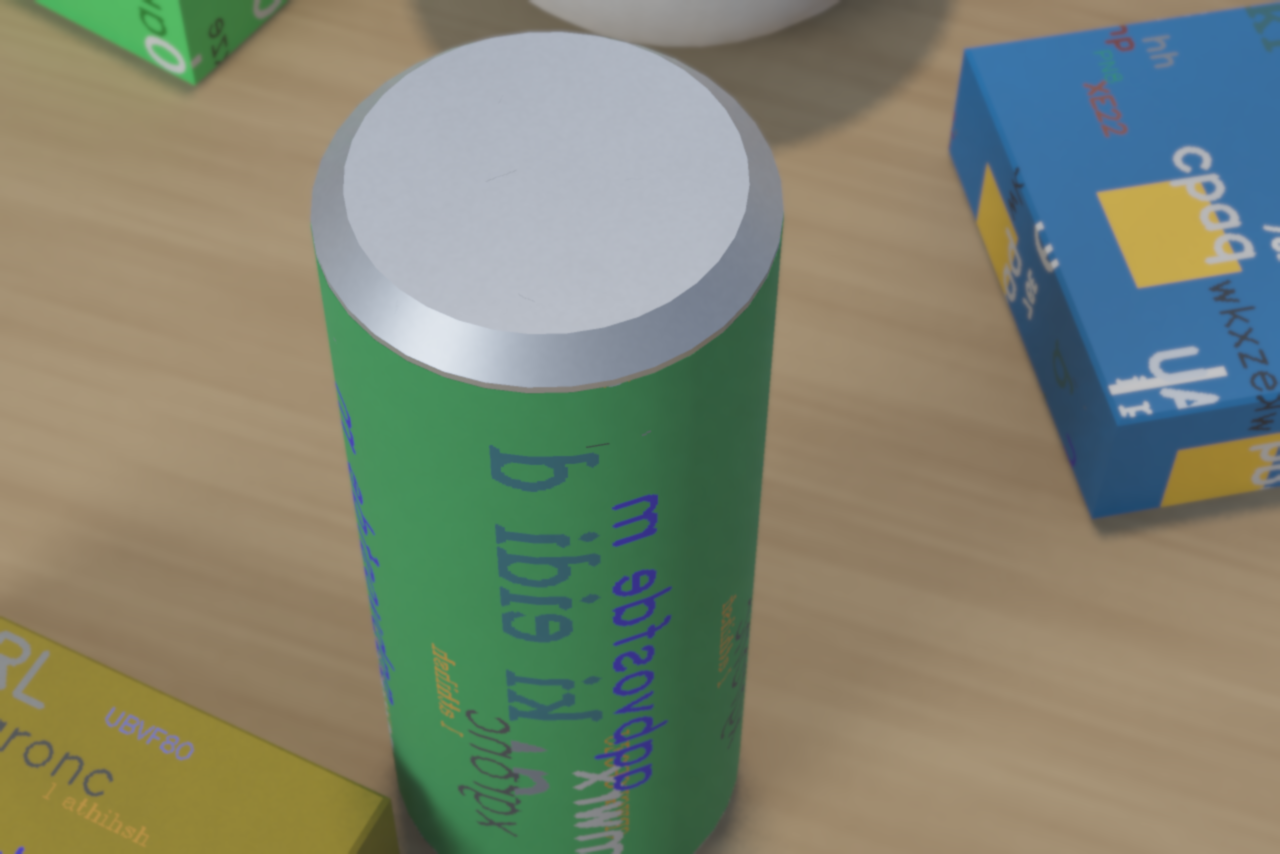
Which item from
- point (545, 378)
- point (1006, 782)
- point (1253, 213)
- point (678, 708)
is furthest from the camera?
point (1253, 213)

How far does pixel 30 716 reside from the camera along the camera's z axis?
34.9 centimetres

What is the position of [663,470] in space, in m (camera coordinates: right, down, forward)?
(0.003, 0.005, 0.275)

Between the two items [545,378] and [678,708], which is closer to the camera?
[545,378]

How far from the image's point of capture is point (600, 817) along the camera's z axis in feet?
1.105

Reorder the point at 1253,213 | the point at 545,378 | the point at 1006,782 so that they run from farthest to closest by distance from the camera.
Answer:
1. the point at 1253,213
2. the point at 1006,782
3. the point at 545,378

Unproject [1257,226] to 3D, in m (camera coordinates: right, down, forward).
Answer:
(0.103, -0.034, 0.406)

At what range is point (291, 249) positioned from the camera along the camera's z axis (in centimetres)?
43.8

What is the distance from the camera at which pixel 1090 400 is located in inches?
15.50

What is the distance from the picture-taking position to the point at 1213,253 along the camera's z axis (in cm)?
40.3

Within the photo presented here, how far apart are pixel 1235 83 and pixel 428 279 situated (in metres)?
0.214

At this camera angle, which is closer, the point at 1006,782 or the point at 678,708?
the point at 678,708

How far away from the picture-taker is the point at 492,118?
0.274 meters

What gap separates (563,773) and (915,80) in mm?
190

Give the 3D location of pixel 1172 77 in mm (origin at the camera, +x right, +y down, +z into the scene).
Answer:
(94, -61, 427)

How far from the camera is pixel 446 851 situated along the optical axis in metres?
0.358

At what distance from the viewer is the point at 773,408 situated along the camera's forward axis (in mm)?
418

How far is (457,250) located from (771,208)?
0.117 ft

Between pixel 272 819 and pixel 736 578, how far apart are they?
7.8 centimetres

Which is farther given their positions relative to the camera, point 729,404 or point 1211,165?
point 1211,165

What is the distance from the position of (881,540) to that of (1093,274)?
0.184 ft

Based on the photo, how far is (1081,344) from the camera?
394mm

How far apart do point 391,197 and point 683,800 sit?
0.116m
